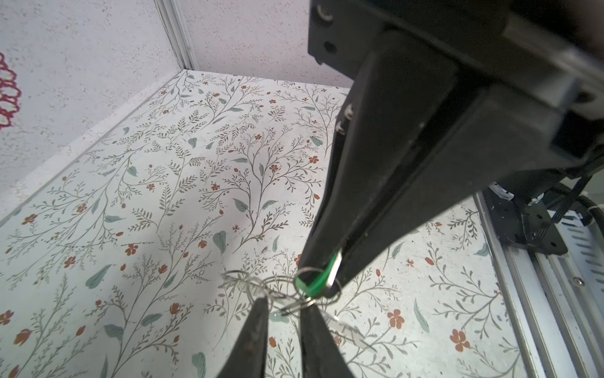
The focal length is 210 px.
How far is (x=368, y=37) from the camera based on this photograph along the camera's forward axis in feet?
0.209

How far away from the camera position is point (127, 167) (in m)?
0.398

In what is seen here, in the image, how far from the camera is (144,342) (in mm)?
232

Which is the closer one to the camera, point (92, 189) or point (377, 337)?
point (377, 337)

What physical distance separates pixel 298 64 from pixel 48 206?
61.6 centimetres

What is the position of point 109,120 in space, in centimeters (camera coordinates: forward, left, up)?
(49.2, 40.3, 14.4)

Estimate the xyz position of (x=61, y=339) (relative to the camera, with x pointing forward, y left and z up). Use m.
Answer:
(0.237, 0.250, -0.161)

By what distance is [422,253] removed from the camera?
0.280 metres

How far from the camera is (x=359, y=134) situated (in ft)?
0.202

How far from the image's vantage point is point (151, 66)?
1.924ft

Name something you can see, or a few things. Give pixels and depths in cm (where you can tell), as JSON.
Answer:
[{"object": "thin wire keyring", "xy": [282, 284]}, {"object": "green-tagged key", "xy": [318, 281], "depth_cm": 7.8}]

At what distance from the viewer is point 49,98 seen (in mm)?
398

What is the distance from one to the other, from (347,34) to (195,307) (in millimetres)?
286

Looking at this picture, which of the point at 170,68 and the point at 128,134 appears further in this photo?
the point at 170,68

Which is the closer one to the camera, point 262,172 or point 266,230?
point 266,230

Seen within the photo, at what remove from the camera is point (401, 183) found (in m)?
0.064

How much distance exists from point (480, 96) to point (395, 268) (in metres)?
0.265

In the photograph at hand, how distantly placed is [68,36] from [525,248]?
0.818 meters
